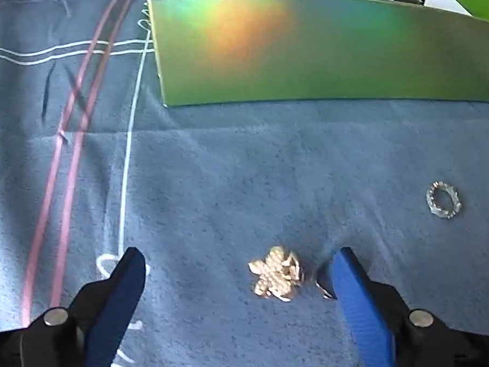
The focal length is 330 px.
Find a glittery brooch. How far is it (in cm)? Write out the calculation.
Location: (275, 279)
Edge pixels: (256, 279), (302, 270)
Apparent size = √((302 − 256)² + (279 − 270)²) = 47 px
Actual size ≈ 1.9 cm
Depth = focal length × actual size ÷ apparent size = 330 × 1.9 ÷ 47 = 13.3 cm
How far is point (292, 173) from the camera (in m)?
0.170
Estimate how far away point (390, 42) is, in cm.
16.5
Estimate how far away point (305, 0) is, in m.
0.142
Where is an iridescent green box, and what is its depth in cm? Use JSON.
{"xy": [335, 54], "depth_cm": 17.1}
